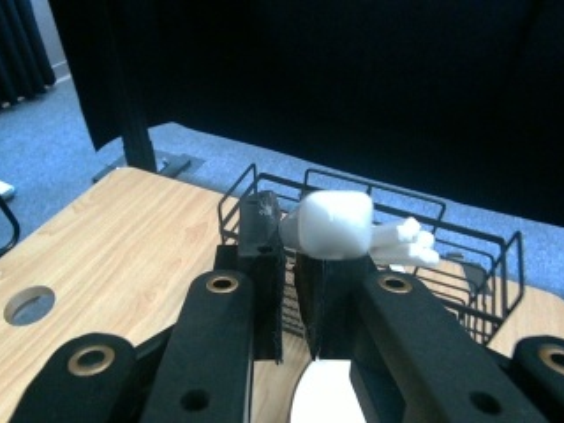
**As seen in the photo, which lies farther from the camera: pixel column 34, row 32 or pixel column 441, row 267?
[1] pixel column 441, row 267
[2] pixel column 34, row 32**
2

**What distance is pixel column 494, row 215 from the camera at?
[1] 1501 mm
[2] 2228 mm**
1

**30 mm — is pixel column 353, row 302 closer than that to the camera?
[1] No
[2] Yes**
1

**Between pixel column 353, row 302 and pixel column 494, row 215, how far is it?
[1] 3176 mm
[2] 826 mm
[3] 6227 mm
[4] 1620 mm**
4

**i need the depth for pixel column 541, row 332
[1] 611 mm
[2] 395 mm**
2

